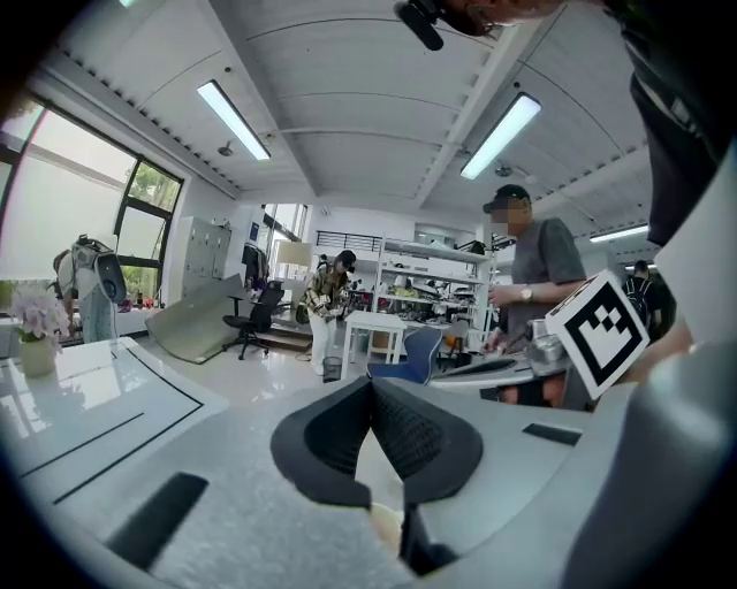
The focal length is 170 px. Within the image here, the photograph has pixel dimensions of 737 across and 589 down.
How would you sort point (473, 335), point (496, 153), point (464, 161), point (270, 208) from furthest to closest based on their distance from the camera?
1. point (270, 208)
2. point (473, 335)
3. point (464, 161)
4. point (496, 153)

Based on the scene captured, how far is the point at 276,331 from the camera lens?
2.777 metres

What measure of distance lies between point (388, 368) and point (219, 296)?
297.9cm

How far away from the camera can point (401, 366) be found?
1.449 metres

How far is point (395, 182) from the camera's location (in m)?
2.602

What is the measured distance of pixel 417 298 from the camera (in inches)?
101.03

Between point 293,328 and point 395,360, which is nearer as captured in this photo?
point 395,360

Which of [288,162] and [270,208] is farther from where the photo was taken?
[270,208]

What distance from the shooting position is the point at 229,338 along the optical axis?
210.6cm

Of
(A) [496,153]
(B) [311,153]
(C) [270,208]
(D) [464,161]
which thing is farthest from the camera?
(C) [270,208]

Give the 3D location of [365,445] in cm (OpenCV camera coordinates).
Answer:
(-1.7, 106.5, 95.5)

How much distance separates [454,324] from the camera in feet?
7.553

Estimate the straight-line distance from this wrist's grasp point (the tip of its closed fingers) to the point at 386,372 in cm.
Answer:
137.1

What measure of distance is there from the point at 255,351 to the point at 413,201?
3.662 meters

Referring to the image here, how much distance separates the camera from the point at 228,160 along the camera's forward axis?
1991mm

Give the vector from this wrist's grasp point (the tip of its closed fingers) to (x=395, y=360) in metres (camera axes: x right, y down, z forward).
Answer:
(0.253, 0.617, 1.467)

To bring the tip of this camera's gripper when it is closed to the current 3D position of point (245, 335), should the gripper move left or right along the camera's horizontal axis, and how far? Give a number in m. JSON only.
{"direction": "left", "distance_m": 1.722}

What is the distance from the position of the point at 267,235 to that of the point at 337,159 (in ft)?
12.001

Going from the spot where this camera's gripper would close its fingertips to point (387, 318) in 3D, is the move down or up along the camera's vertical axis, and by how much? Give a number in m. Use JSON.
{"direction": "down", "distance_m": 0.287}

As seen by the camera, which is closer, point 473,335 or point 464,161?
point 464,161

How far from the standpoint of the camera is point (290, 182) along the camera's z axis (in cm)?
283.9

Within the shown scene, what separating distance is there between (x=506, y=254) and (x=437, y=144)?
17.074 ft

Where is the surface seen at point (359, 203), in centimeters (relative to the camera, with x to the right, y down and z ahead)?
(-15.6, -164.8, 306.3)

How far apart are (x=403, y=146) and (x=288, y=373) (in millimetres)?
3077

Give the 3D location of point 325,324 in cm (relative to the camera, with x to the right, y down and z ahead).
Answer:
(-50.5, 40.8, 199.5)

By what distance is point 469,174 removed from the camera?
1610 millimetres

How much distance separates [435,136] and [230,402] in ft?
10.936
